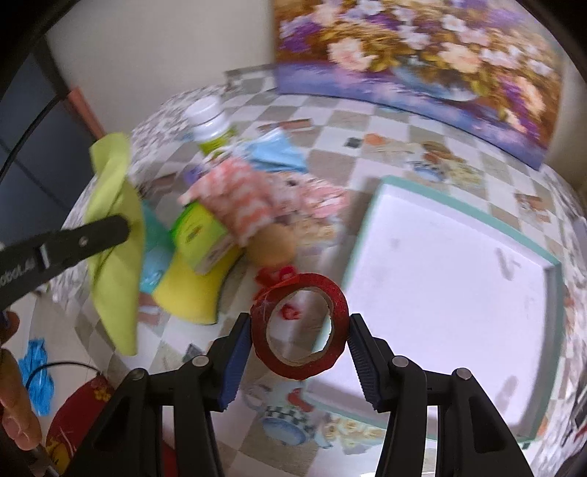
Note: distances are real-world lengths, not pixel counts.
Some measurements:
**Question:** What distance is there between the spot at <442, 122> and the spot at <414, 347>? Round it. Tell me briefly.
**Answer:** 39 cm

**Question:** What distance is there between the spot at <221, 158> and the spot at <169, 254>? Round it. Tell me briefly.
**Answer:** 12 cm

**Question:** What distance is there between the spot at <194, 307> and the spot at <281, 75>? Round it. Tell me briefly.
**Answer:** 46 cm

**Question:** How far away does the spot at <281, 75> sit from the point where this was shot? Round it. Answer in a sentence.
**Answer:** It's roughly 35 cm from the lens.

